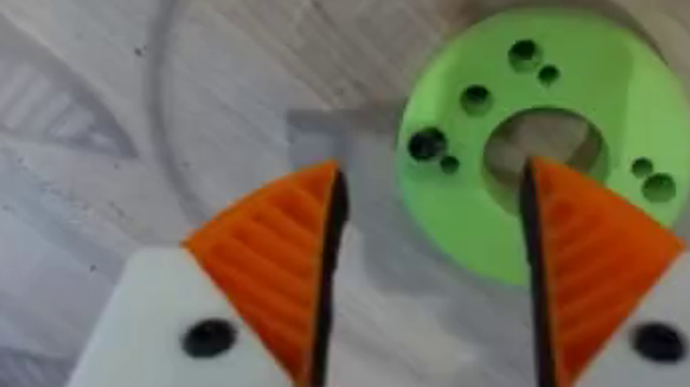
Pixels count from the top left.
### Could you check which is nearer to the camera, the point at (628, 235) or the point at (392, 323)?
point at (628, 235)

### Could you check which is nearer to the camera, the point at (370, 357) or the point at (614, 237)?
point at (614, 237)

### Could you check which is nearer to the camera, the point at (261, 155) or the point at (412, 101)?
point at (412, 101)

### What's the range from the camera to the point at (398, 273) (cm)? Number only.
26.3

### Straight-line distance, the point at (412, 101) to the point at (398, 273) (cm)? Number only.
7.4

